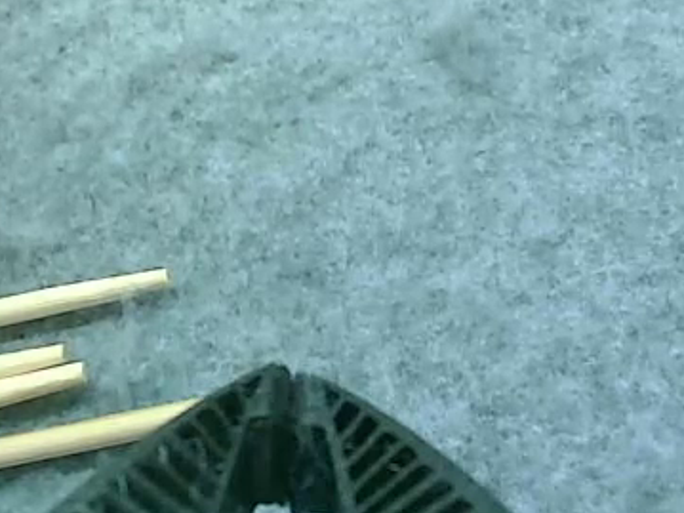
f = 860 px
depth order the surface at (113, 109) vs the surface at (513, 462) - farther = the surface at (113, 109)
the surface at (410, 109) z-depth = 0.19 meters
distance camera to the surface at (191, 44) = 0.20 meters
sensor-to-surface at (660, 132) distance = 0.19 meters
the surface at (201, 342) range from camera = 0.17 meters
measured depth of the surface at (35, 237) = 0.18 meters
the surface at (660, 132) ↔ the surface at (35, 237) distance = 0.14 meters
